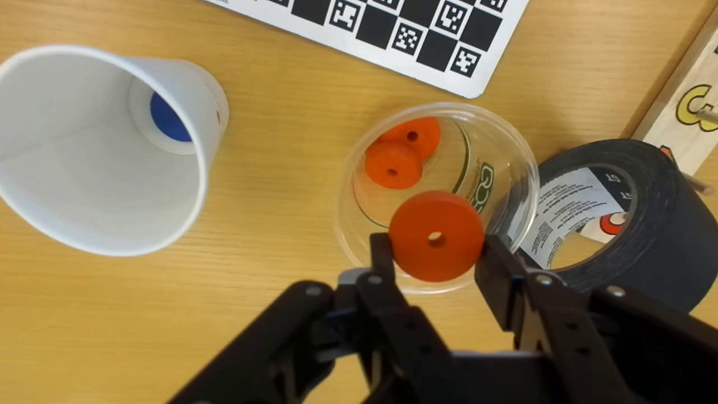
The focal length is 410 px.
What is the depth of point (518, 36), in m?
0.262
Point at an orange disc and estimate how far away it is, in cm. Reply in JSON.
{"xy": [435, 226], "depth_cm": 15.7}
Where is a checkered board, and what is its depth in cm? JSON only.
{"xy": [437, 40], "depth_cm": 25.1}
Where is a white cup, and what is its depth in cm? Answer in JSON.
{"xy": [113, 119], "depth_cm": 24.3}
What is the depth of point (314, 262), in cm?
32.4
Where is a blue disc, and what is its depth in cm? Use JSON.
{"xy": [165, 118], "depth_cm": 25.2}
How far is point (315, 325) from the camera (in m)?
0.110
